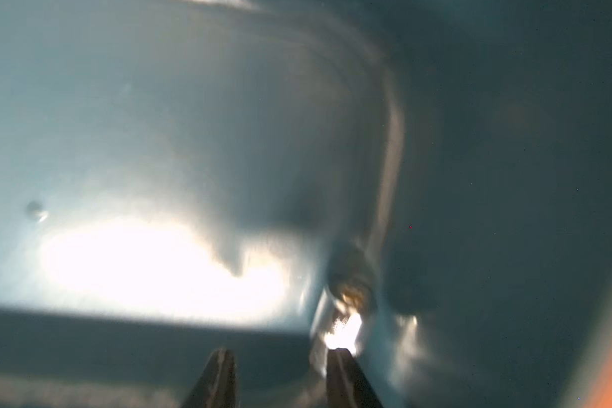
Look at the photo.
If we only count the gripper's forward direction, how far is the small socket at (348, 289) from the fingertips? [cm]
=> About 2.6cm.
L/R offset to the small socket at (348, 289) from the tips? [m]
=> Right: 0.020m.
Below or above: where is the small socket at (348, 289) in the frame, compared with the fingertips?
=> Above.
